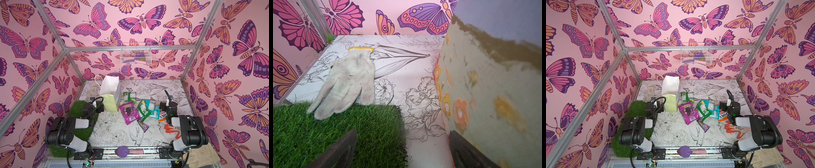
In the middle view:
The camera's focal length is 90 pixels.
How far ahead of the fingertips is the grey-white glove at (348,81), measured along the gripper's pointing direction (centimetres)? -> 13.3 centimetres
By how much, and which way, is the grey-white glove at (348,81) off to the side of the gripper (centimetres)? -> 11.8 centimetres to the left
